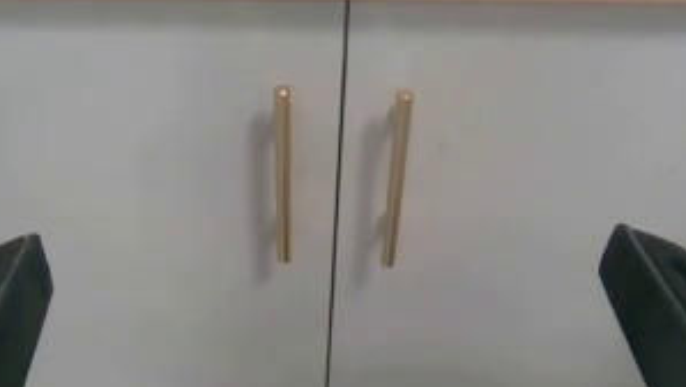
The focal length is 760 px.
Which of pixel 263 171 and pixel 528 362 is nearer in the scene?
pixel 263 171

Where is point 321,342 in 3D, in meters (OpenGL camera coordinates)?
(-0.021, -0.142, -0.707)

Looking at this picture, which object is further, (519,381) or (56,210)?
(519,381)

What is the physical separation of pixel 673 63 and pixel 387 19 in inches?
7.72

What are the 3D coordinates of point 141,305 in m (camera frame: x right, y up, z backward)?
(-0.185, -0.102, -0.670)

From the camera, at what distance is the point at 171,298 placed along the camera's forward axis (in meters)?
0.665

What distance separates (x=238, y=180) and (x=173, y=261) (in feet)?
0.344

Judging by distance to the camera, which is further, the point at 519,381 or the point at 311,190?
the point at 519,381

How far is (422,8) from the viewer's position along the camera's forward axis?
0.509 m

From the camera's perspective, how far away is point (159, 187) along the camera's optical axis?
0.593 meters

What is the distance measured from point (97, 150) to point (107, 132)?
2.0 cm

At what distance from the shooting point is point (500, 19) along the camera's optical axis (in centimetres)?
51.6

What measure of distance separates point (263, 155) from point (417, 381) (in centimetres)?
30.4

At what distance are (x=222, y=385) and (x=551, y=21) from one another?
45.6 centimetres

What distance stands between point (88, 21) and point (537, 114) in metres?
0.319

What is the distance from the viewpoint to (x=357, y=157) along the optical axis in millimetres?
582

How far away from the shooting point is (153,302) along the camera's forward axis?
668mm

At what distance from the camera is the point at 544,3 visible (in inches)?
20.00

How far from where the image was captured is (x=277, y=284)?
25.97 inches

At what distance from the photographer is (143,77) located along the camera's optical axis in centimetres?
53.2

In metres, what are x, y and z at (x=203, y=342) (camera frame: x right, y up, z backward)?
(-0.133, -0.142, -0.702)
